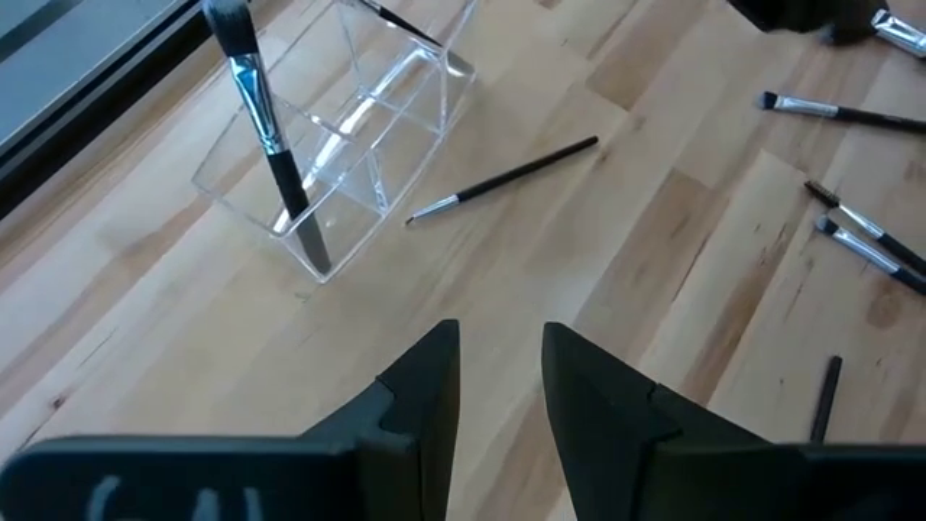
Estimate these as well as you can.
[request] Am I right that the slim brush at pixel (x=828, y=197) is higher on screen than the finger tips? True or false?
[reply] True.
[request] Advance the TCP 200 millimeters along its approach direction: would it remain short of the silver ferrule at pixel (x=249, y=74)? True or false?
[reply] false
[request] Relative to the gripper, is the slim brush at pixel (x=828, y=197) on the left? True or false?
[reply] false
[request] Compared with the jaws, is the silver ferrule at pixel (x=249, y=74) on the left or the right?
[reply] From what I can see, left.
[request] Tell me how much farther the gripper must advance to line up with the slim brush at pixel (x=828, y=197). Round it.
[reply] I'd say 21 centimeters.
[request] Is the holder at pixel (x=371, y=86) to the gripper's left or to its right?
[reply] Left!
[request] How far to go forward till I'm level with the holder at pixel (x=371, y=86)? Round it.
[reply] 25 centimeters forward.
